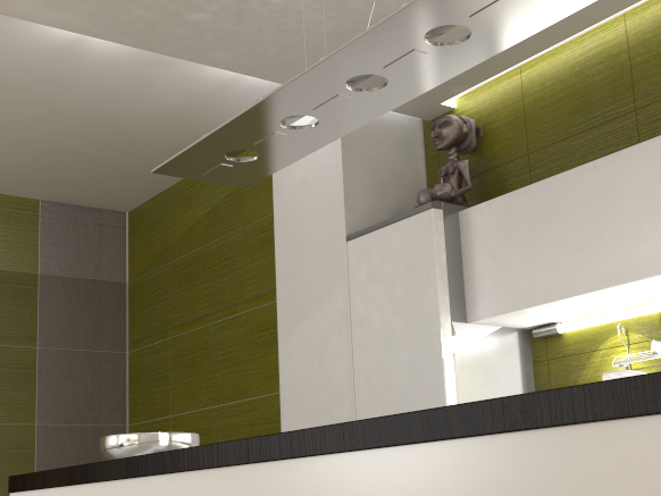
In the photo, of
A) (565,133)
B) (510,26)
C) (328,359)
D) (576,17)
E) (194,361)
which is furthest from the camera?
(194,361)

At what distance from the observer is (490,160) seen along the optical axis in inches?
166

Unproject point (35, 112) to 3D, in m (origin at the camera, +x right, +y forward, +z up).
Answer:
(-1.30, 4.48, 0.60)

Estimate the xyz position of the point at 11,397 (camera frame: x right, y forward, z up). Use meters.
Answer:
(-1.68, 5.31, -0.79)

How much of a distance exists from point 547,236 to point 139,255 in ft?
9.76

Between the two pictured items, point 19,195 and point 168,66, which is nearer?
point 168,66

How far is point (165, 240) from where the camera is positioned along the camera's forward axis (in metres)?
5.53

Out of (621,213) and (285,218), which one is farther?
(285,218)

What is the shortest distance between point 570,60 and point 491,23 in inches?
72.2

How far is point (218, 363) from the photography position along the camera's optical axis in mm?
4906

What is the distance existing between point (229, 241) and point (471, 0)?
301cm

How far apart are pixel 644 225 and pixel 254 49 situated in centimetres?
157

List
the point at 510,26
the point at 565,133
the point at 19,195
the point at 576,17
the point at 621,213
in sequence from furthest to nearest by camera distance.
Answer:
the point at 19,195 > the point at 565,133 > the point at 576,17 > the point at 621,213 > the point at 510,26

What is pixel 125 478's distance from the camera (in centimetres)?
252

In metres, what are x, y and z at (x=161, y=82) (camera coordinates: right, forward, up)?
(-0.70, 4.23, 0.69)

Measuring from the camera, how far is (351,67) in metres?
2.37

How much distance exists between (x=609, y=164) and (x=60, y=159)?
288 cm

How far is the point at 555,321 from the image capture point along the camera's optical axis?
378 cm

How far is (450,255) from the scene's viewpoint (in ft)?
12.3

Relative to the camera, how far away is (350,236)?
4.15 meters

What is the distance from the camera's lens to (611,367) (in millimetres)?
3574

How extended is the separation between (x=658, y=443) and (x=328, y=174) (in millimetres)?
3131

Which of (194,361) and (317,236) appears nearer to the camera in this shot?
(317,236)
